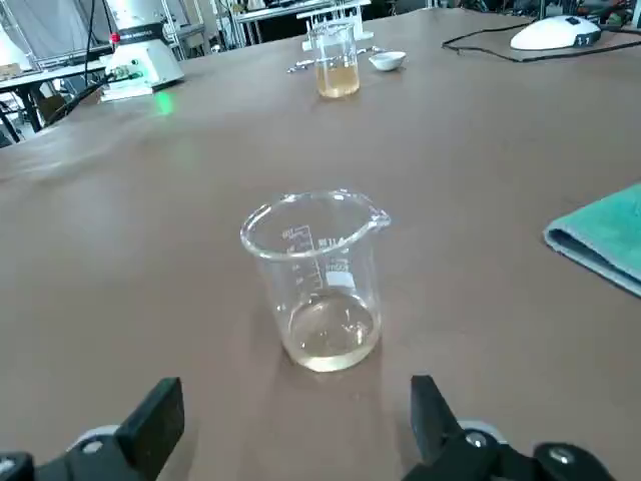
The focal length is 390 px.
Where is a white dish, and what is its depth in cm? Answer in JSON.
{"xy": [388, 60], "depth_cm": 71.4}
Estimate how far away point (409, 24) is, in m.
1.281
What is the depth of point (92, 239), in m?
0.355
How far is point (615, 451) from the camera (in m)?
0.139
